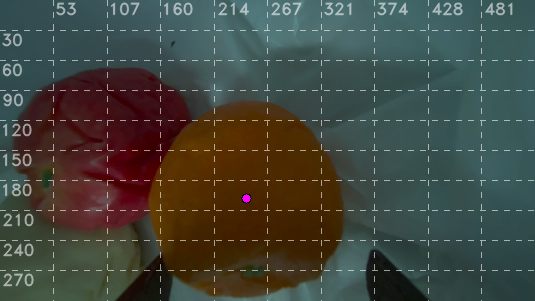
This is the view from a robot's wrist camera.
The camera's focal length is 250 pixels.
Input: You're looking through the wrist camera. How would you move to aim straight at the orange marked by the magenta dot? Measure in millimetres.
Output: left 5, up 33
